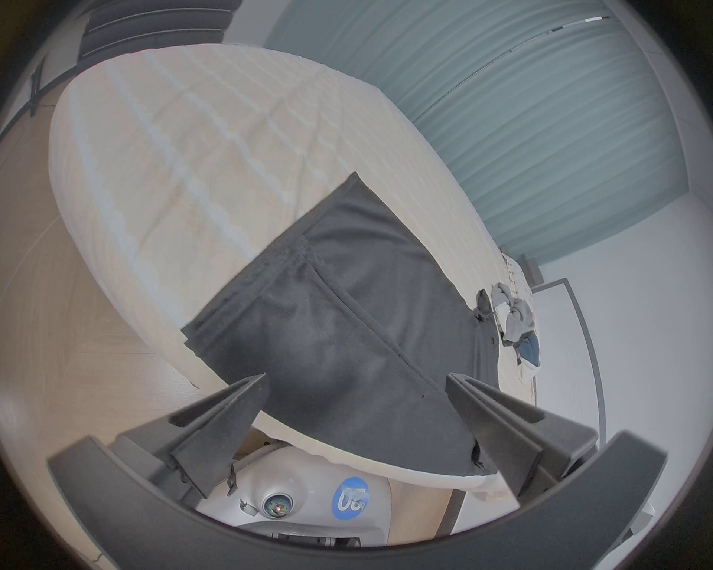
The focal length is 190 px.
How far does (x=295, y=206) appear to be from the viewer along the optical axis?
196 mm

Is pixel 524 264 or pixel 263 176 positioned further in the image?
pixel 524 264

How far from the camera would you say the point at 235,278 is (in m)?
0.135

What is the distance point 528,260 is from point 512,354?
1466mm

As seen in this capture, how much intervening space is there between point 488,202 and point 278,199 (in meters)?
1.794

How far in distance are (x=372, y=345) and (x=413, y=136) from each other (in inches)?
38.28

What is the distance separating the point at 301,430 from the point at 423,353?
0.169 m

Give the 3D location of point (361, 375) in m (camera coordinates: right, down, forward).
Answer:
(0.005, 0.083, 0.168)

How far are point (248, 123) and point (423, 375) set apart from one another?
0.395m

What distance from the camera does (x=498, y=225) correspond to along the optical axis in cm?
144.6

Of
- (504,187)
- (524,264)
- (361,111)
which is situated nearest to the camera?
(361,111)

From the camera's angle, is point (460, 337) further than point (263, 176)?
Yes

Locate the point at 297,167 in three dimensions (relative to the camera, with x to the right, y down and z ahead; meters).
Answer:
(-0.074, -0.149, 0.215)

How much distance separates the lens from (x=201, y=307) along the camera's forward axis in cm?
11.3

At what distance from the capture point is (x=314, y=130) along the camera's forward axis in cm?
26.3

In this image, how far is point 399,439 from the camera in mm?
174

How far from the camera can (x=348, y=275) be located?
19.7cm

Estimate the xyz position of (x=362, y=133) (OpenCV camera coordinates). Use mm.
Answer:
(16, -361, 384)

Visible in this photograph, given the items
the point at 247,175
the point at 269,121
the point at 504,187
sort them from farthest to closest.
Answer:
1. the point at 504,187
2. the point at 269,121
3. the point at 247,175

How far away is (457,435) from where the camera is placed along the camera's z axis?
23.6 centimetres

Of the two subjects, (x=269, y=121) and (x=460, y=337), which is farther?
(x=460, y=337)

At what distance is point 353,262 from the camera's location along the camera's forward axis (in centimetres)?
21.0

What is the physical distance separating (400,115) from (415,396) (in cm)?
120.2
